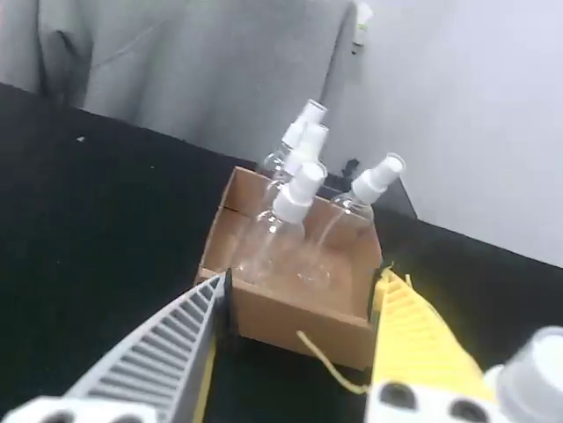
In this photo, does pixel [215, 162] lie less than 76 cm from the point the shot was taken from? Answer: Yes.
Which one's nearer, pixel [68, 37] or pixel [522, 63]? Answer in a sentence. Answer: The nearer one is pixel [68, 37].
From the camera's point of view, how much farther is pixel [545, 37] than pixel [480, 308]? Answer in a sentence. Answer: Pixel [545, 37] is farther by 61.2 cm.
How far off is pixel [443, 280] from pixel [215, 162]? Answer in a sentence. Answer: They're about 31.8 cm apart.
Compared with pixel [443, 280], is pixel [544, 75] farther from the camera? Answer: Yes.
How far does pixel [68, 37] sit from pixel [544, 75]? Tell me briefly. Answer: approx 113.3 cm
